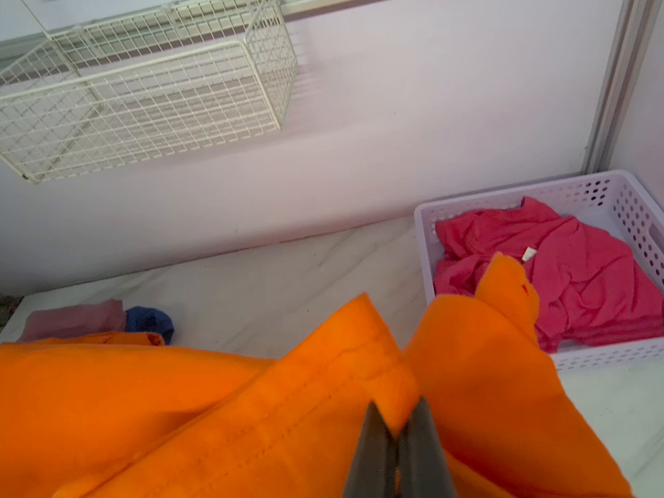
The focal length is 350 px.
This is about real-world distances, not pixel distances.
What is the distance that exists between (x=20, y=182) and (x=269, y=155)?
383mm

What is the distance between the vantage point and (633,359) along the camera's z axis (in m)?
0.384

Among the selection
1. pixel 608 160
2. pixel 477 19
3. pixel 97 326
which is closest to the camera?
pixel 477 19

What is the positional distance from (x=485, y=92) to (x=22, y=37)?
582 millimetres

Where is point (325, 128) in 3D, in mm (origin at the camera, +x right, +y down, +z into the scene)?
(-7, -171, 530)

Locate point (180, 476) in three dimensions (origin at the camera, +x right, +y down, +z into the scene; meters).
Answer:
(-0.045, 0.065, 0.126)

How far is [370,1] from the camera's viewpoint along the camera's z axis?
40.3cm

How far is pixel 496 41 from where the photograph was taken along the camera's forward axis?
0.423 meters

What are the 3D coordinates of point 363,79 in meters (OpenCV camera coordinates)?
(0.045, -0.220, 0.473)

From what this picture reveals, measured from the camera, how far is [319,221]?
670 mm

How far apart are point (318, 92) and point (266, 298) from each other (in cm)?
33.2

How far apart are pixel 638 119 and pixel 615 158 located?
8.4cm

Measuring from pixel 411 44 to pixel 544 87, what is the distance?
21.3cm

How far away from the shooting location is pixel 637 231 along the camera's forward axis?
0.455 m

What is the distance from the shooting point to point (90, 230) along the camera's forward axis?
70.4cm

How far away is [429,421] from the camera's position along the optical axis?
8.3cm

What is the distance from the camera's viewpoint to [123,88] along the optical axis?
48.8 centimetres

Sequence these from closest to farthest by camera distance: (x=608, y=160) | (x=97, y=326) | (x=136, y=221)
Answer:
(x=608, y=160) < (x=97, y=326) < (x=136, y=221)

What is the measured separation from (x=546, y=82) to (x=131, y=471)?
1.897 feet

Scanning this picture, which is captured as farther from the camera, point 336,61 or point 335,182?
point 335,182

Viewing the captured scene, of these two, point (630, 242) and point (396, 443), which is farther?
point (630, 242)

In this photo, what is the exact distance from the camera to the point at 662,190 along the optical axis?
16.25 inches

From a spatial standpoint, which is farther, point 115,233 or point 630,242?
point 115,233
